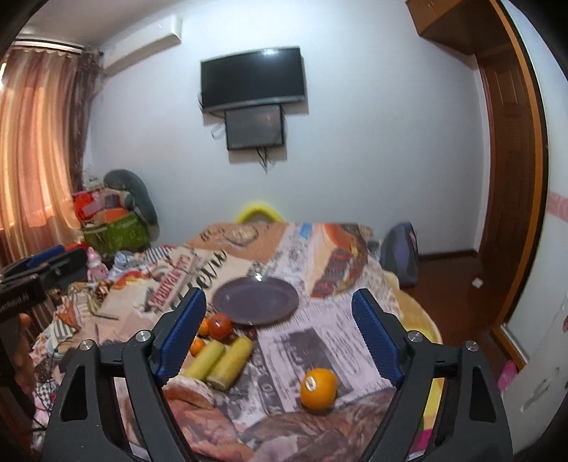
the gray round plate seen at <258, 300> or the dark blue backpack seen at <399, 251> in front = the gray round plate
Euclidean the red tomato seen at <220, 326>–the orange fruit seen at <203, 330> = 50 millimetres
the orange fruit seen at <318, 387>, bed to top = 51 millimetres
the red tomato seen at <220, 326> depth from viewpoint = 364 millimetres
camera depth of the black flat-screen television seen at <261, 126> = 1324 millimetres
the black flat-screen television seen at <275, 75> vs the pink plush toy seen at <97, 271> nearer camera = the pink plush toy
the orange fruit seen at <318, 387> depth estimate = 231 millimetres
